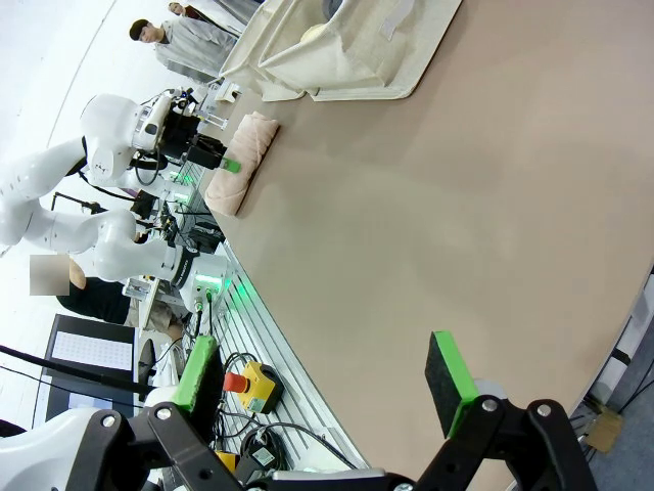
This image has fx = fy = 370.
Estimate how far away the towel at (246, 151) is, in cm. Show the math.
Actual size ~ 21.6 cm
Edge pixels: (216, 212), (264, 116)
Size in the image = sqrt((264 - 216)**2 + (212 - 116)**2) = 107 px
Depth = focal length * actual size / size in the image = 370 * 21.6 / 107 = 74.7 cm
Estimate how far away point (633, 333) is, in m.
0.188
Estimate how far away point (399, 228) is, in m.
0.349
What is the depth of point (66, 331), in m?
1.110
